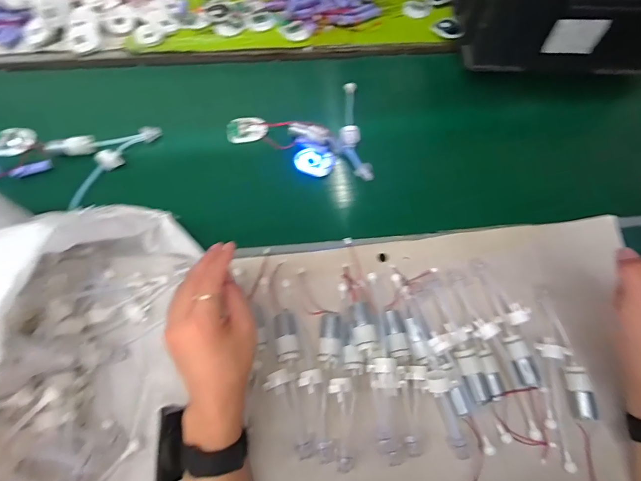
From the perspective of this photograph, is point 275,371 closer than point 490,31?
Yes

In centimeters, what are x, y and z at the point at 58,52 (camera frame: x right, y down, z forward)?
(-48.5, -34.7, 70.0)

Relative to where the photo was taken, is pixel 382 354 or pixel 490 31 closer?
pixel 382 354

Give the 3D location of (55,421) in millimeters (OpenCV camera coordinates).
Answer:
(-263, 181, 377)

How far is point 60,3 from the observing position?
702mm

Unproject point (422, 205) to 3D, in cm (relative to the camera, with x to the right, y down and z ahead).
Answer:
(34.9, -11.9, 124.1)

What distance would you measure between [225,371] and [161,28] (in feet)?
2.252

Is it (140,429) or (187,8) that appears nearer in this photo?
(140,429)

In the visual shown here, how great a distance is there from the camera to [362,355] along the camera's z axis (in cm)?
43.0

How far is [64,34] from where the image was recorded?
706 mm

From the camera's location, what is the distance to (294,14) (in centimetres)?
73.3

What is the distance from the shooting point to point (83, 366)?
449 millimetres

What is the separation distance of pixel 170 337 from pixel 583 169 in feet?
3.846

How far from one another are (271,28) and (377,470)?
0.762 m

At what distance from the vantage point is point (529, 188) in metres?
1.198

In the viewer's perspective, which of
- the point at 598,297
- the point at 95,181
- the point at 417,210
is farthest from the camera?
the point at 417,210

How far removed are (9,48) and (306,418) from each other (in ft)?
2.802

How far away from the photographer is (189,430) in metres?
0.358

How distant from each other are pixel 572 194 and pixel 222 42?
1.074m

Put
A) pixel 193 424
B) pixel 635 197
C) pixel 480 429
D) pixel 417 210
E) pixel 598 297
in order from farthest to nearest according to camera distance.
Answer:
pixel 417 210, pixel 635 197, pixel 598 297, pixel 480 429, pixel 193 424

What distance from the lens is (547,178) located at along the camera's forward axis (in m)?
1.137

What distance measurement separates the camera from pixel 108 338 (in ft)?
1.543

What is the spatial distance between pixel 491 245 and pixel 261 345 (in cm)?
34.1
